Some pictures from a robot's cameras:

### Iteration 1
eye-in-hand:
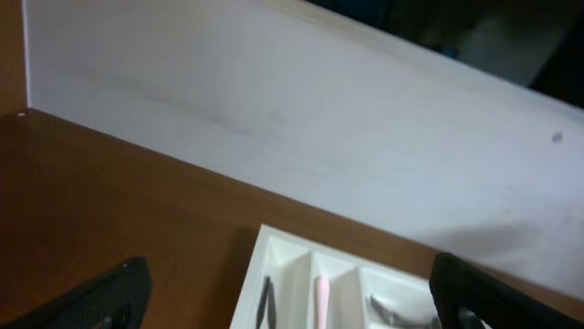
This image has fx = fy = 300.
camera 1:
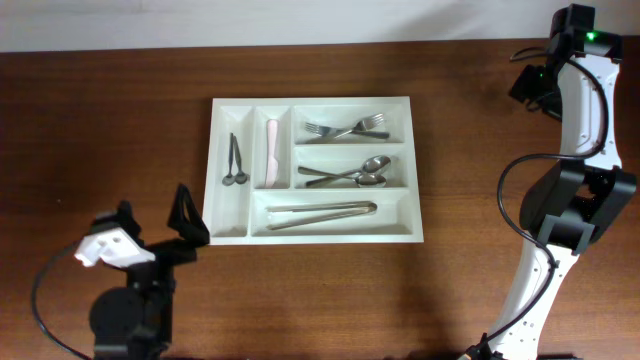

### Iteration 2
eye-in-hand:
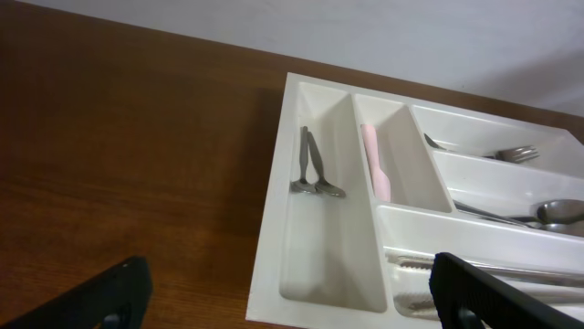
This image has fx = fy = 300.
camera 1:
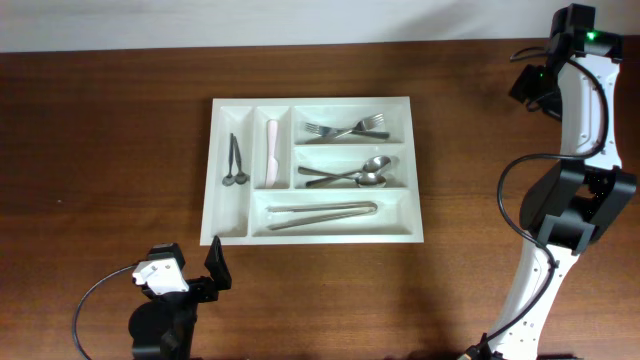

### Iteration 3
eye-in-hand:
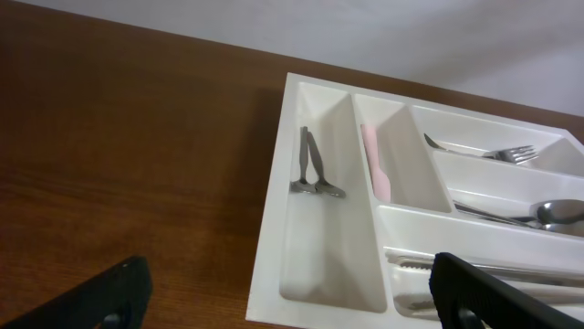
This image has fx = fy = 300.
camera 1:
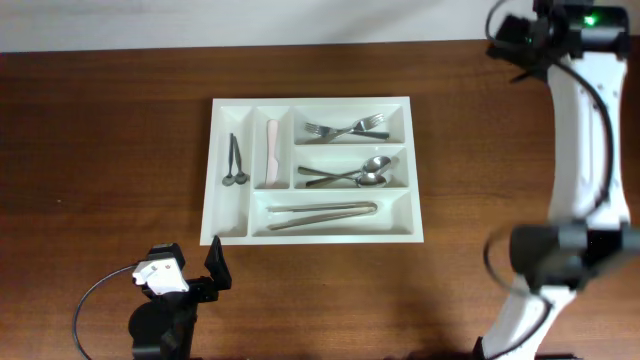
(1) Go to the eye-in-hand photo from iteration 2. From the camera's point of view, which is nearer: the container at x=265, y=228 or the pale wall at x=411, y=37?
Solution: container
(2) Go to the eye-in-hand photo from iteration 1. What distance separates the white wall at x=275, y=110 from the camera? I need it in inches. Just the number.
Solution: 23.7
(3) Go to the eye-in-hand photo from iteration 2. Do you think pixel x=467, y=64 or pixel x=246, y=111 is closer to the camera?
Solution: pixel x=246, y=111
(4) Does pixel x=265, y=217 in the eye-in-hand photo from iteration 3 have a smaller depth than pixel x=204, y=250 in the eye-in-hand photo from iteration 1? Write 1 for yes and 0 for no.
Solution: 1
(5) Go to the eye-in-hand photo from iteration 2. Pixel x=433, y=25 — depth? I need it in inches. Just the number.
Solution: 21.2
